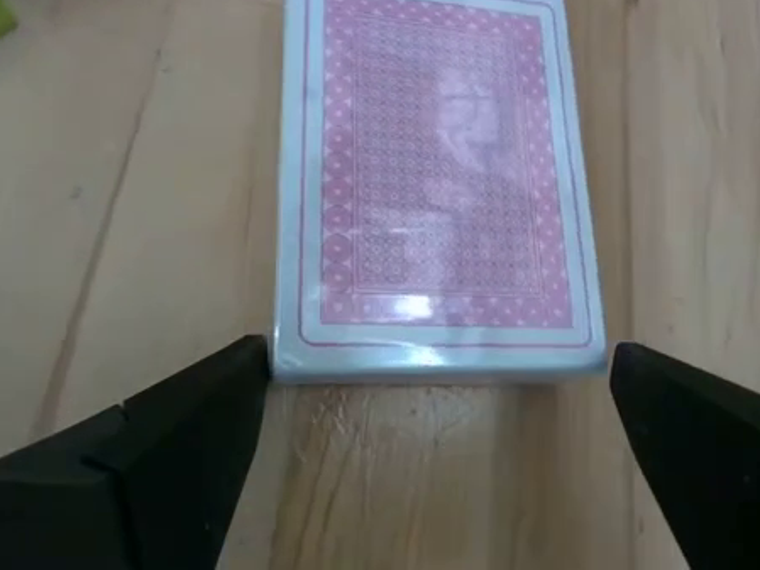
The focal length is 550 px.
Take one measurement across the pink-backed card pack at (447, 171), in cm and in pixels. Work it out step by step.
True span ≈ 6.3 cm
Endpoints: (280, 171), (584, 171)
Span in pixels = 584 − 280 = 304 px
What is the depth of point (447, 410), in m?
0.118
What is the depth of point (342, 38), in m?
0.113
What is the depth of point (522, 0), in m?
0.125
